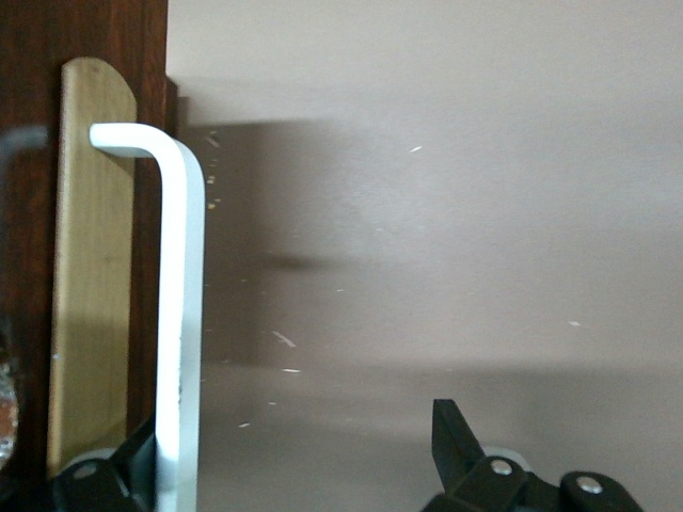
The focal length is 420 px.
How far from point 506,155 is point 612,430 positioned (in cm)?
17.6

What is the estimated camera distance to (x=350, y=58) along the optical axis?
0.898 feet

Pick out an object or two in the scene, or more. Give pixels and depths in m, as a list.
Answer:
- handle [180,320]: 0.108 m

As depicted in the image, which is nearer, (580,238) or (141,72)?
(141,72)

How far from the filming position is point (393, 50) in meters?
0.269

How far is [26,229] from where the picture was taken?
0.105m

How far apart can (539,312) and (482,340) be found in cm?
3.8

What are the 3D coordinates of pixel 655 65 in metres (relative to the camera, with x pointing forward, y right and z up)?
(0.242, 0.183, 0.115)

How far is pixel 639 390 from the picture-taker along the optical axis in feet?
0.786

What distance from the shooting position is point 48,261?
110mm

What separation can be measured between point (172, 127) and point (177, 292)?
0.219 m

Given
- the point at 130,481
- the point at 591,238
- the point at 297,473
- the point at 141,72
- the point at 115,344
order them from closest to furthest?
the point at 130,481 < the point at 115,344 < the point at 141,72 < the point at 591,238 < the point at 297,473

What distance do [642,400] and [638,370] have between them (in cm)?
1.7

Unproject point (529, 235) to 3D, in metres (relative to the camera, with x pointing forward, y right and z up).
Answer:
(0.252, 0.113, 0.016)

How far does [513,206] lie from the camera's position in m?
0.254

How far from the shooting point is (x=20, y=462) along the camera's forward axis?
10.2 centimetres

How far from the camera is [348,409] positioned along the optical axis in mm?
268

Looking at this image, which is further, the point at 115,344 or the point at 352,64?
the point at 352,64
